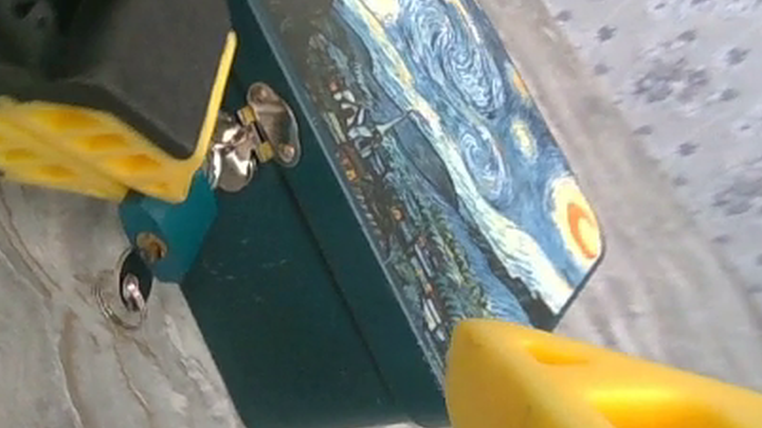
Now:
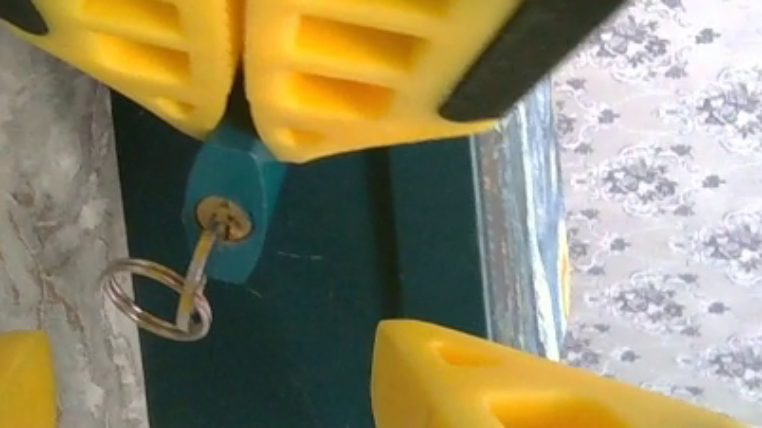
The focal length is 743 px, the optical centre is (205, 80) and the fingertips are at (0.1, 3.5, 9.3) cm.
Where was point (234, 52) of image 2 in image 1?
[73, 156]
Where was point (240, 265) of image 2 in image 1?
[169, 271]
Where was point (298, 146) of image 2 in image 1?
[165, 192]
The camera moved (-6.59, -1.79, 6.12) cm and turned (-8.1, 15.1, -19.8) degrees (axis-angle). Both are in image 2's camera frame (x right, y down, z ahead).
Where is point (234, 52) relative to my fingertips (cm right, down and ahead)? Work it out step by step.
In image 1: (73, 156)
Lens distortion: small
Without the rotation = (73, 156) rotated by (8.1, -15.1, 19.8) degrees = (-142, -35)
Shift in x = -142 - 234 = -376 px
Pixels from centre = -142 - 205 = -347 px
Depth = (focal length * move right - pixels from centre * move ahead) / shift = (743 * (-6.59) - (-347) * 6.12) / (-376) = (-4896.37 - (-2123.64)) / (-376) = -2772.73 / (-376) = 7.4 cm
Right of the camera = (x - centre x) * depth / focal length = (234 - 205) * 7.4 / 743 = 0.3 cm
Down from the camera = (y - centre y) * depth / focal length = (52 - 80) * 7.4 / 743 = -0.3 cm
From the fingertips = (right, down, depth) - fingertips = (0.3, -0.3, 7.4) - (0.1, 3.5, 9.3) = (0.2, -3.8, -1.9) cm
Between the fingers? no
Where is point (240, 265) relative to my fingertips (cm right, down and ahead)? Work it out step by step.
In image 1: (169, 271)
Lens distortion: small
Without the rotation = (169, 271) rotated by (8.1, -15.1, 19.8) degrees = (-76, 113)
Shift in x = -76 - 240 = -316 px
Pixels from centre = -76 - 205 = -281 px
Depth = (focal length * move right - pixels from centre * move ahead) / shift = (743 * (-6.59) - (-281) * 6.12) / (-316) = (-4896.37 - (-1719.72)) / (-316) = -3176.65 / (-316) = 10.1 cm
Right of the camera = (x - centre x) * depth / focal length = (240 - 205) * 10.1 / 743 = 0.5 cm
Down from the camera = (y - centre y) * depth / focal length = (265 - 80) * 10.1 / 743 = 2.5 cm
From the fingertips = (right, down, depth) - fingertips = (0.5, 2.5, 10.1) - (0.1, 3.5, 9.3) = (0.4, -1.0, 0.8) cm
Between the fingers? maybe
